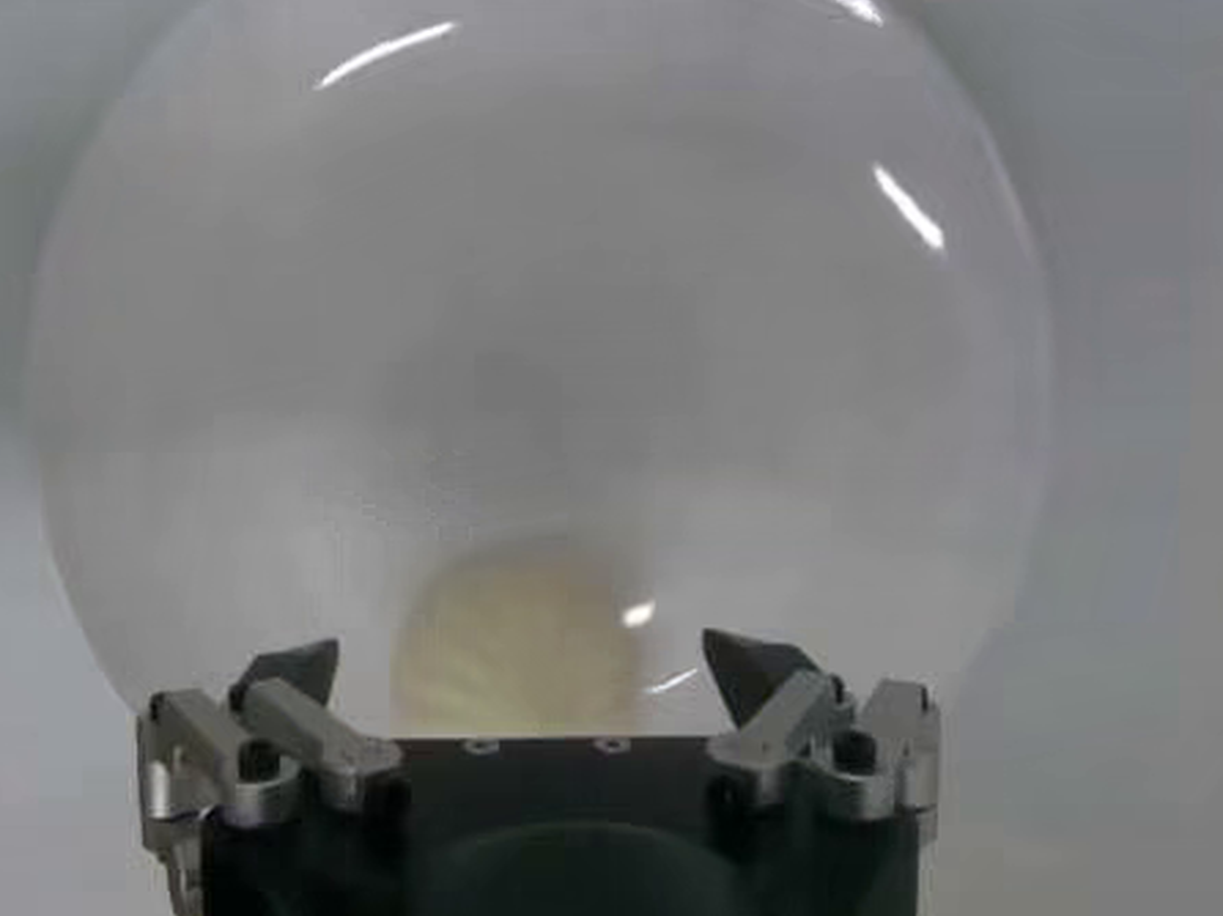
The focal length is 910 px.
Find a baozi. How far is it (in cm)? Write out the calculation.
Location: (527, 640)
Edge pixels: (398, 641), (637, 641)
Size in pixels = 637 - 398 = 239 px
Actual size: about 8.0 cm
Depth = focal length * actual size / size in pixels = 910 * 8.0 / 239 = 30.5 cm
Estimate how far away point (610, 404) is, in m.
0.295
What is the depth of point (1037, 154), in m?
0.302
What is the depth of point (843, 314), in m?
0.293
